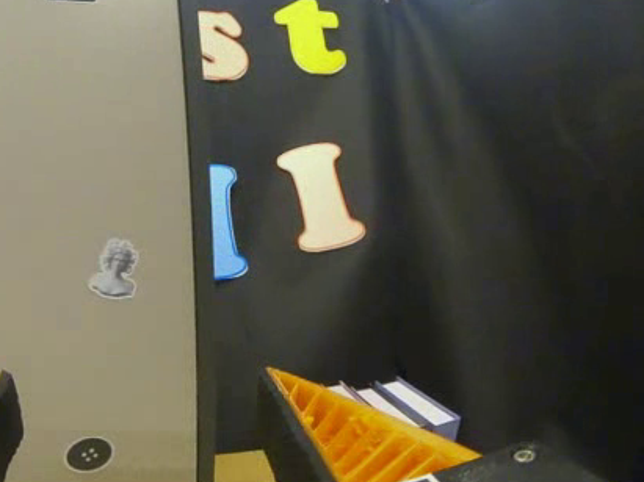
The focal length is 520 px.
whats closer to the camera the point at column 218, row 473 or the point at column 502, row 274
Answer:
point at column 218, row 473
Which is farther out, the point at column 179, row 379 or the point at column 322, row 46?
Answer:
point at column 322, row 46
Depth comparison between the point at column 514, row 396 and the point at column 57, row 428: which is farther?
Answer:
point at column 514, row 396
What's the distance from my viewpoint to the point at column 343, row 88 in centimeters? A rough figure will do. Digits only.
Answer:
133
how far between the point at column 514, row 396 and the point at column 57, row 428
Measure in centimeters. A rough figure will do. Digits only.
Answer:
89
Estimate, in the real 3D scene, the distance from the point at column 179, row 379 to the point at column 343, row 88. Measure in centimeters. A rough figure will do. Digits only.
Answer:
112
